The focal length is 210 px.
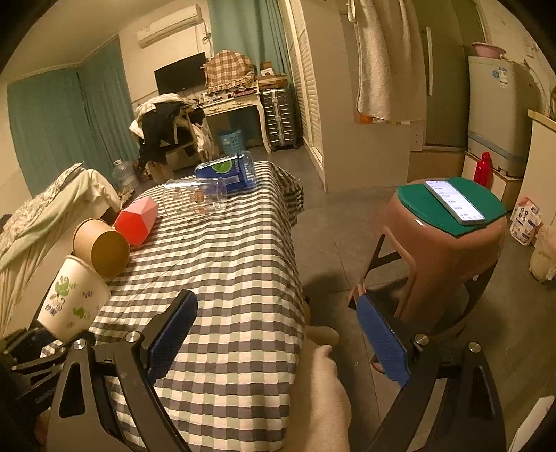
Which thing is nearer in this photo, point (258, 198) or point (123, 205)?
point (258, 198)

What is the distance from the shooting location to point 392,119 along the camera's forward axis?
3.261 ft

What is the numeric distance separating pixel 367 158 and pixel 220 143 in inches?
71.31

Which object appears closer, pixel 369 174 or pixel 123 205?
pixel 369 174

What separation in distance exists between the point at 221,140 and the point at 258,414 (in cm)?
261.6

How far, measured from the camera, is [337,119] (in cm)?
105.5

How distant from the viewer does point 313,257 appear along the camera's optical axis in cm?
92.9

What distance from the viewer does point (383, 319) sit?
79 millimetres

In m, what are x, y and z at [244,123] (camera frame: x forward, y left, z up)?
(2.335, 0.413, 1.326)

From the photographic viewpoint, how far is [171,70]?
1869 mm

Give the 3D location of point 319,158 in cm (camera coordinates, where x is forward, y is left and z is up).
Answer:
(158.1, -31.9, 58.6)

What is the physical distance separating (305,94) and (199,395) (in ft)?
6.578

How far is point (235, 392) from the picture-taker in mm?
125

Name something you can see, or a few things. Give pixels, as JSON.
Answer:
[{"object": "beige trouser leg", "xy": [327, 389]}]

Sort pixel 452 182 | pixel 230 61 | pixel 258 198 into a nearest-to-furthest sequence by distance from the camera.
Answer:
pixel 258 198
pixel 452 182
pixel 230 61

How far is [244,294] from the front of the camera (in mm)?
200

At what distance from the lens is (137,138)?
1.535m

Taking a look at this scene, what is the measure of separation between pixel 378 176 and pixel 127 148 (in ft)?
11.287
